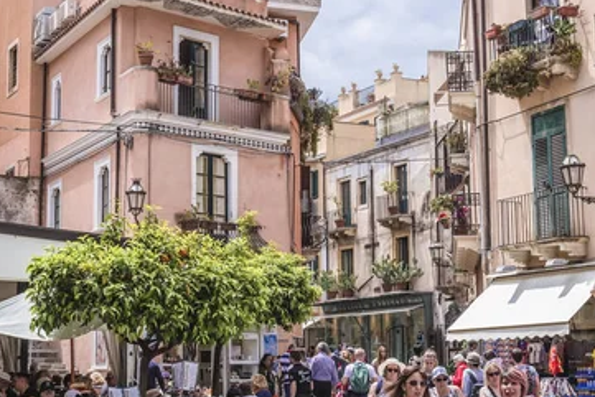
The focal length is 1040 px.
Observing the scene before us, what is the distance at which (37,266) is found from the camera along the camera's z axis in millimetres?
11221

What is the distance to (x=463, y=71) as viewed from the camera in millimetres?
24300

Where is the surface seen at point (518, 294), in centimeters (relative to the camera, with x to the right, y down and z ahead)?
(428, 185, 2015)

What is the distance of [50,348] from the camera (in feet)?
85.8

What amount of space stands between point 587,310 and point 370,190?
23088 mm

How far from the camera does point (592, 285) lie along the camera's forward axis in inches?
714

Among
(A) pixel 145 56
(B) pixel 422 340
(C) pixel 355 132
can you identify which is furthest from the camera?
(C) pixel 355 132

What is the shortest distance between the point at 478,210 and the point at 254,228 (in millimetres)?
5569

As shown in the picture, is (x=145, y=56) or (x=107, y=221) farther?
(x=145, y=56)

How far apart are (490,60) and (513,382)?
52.4 feet

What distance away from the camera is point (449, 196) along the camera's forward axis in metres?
27.4

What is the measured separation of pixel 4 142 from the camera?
99.7ft

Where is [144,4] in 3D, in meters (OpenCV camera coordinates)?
(-3.65, -4.63, 24.64)

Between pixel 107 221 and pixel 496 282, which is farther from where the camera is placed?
pixel 496 282

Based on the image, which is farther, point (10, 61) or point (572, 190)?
point (10, 61)

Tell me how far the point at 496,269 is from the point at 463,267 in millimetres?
5152

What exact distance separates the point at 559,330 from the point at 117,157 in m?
11.5

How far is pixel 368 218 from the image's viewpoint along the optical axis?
139 feet

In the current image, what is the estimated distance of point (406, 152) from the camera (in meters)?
40.4

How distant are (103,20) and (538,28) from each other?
10828mm

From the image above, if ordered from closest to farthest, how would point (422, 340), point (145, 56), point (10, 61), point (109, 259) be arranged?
point (109, 259) → point (145, 56) → point (10, 61) → point (422, 340)

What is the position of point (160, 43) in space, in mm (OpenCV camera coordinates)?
(-3341, -3783, 25296)

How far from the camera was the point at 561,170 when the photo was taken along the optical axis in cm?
1952
